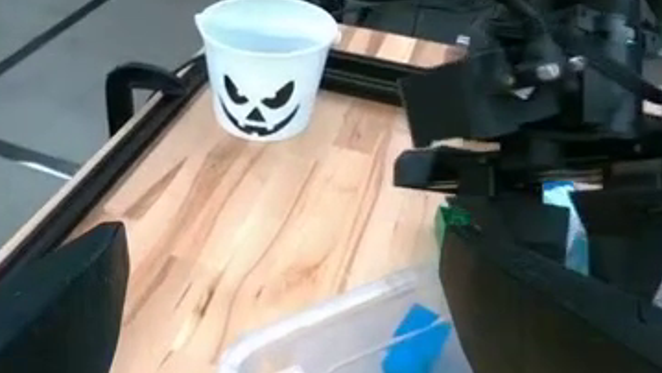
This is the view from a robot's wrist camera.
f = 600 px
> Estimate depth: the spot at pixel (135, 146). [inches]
24.1in.
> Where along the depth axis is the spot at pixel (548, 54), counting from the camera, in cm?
24.1cm.
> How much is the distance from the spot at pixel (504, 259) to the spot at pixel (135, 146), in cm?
57.0cm.
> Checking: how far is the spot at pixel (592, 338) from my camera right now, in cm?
7.6cm.
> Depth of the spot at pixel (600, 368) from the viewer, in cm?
7.5cm.
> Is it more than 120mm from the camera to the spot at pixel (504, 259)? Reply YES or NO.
NO.
